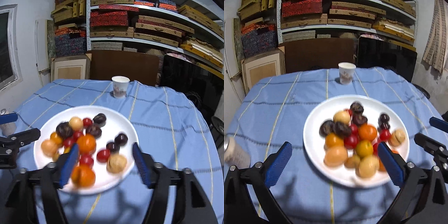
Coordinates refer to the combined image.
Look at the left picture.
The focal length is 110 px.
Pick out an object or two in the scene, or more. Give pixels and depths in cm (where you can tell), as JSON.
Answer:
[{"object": "dark bin", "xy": [219, 131]}, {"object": "paper cup", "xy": [120, 89], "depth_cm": 42.4}, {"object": "white plate", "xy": [122, 124], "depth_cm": 28.9}, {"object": "metal-topped can", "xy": [5, 124]}]

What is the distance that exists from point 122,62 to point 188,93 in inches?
34.17

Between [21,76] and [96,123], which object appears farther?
[21,76]

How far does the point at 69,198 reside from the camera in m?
0.145

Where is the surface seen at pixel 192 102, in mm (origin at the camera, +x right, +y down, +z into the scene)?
(427, -55, 444)

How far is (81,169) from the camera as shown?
154mm

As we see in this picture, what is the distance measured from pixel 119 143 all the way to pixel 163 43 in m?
1.246

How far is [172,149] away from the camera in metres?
0.246

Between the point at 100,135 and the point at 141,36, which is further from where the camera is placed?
the point at 141,36

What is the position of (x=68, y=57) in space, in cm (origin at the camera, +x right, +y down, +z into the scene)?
(-57.8, -75.7, 122.9)

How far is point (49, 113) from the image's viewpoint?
35.4 centimetres

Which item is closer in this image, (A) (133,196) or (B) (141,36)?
(A) (133,196)

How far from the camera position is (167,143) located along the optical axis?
0.268m

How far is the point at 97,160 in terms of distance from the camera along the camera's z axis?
210 millimetres

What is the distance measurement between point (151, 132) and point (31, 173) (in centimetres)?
31.1

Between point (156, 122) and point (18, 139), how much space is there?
0.369m

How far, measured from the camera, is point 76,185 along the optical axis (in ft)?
0.476

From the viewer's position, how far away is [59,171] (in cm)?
6.5
